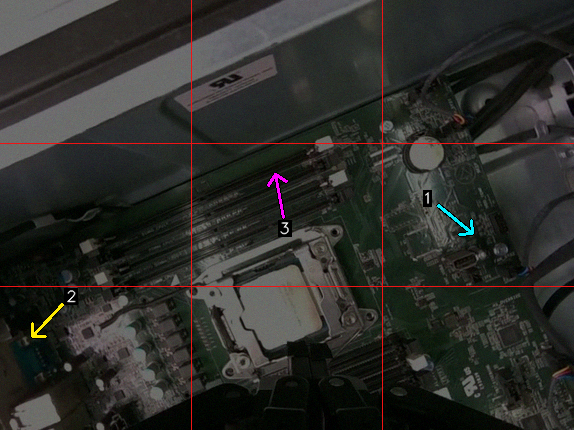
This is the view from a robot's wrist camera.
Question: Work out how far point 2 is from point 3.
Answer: 18.5 cm

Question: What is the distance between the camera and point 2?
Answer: 22.2 cm

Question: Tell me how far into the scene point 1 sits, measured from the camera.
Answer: 21.2 cm

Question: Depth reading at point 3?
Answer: 21.2 cm

